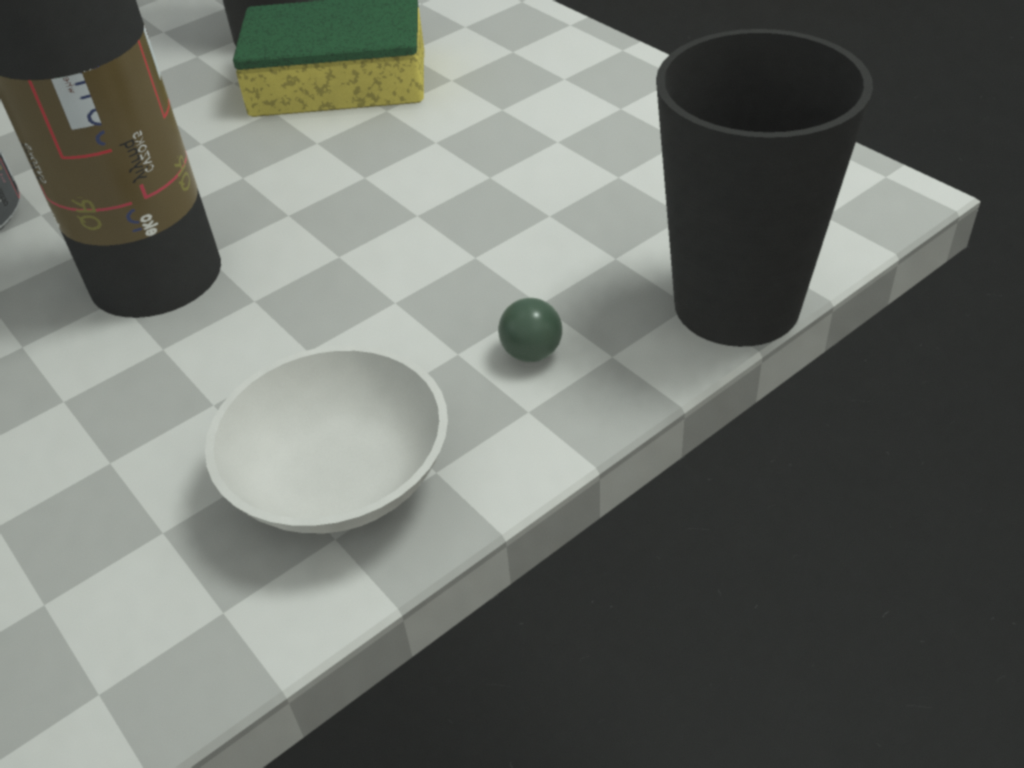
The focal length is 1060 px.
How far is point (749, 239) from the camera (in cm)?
38.1
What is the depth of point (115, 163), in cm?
41.2
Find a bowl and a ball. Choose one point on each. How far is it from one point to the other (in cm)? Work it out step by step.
Bowl: pixel (327, 438), depth ≈ 40.1 cm
Ball: pixel (530, 329), depth ≈ 41.0 cm
Gap in the image plane ≈ 8.8 cm
Depth gap = 41.0 - 40.1 = 0.9 cm
Total distance = √(gap in the image plane² + depth gap²) = √(8.8² + 0.9²) = 8.8 cm
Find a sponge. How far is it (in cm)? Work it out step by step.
Position in the image: (330, 56)
Opposite edges: (233, 63), (423, 47)
Apparent size = √((423 - 233)² + (63 - 47)²) = 191 px
Real size ≈ 10.0 cm
Distance from the camera = focal length · real size / apparent size = 1060 · 10.0 / 191 = 55.5 cm
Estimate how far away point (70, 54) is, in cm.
37.9
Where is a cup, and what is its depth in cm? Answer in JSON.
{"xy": [753, 182], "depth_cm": 36.1}
